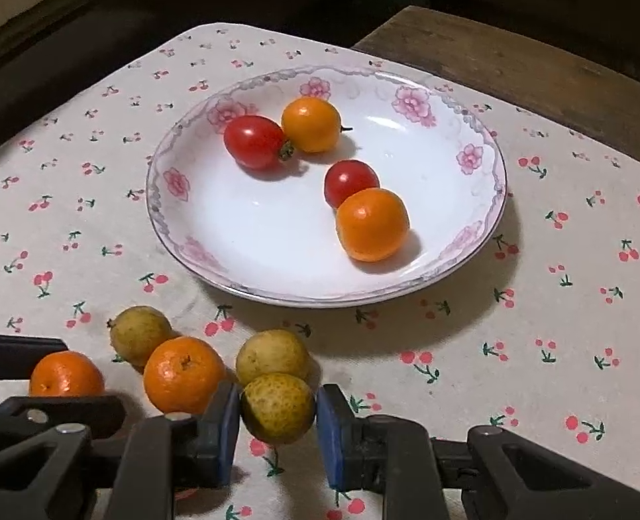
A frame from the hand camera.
Distance of the surface at (x=572, y=413) from the lens?
That's 18.9cm.
From where this photo was taken, how far away is the surface at (x=558, y=423)?
Around 18.7cm.
How far away from the viewer does the surface at (x=515, y=414) sit?
The camera is 19.2cm from the surface at (x=515, y=414).
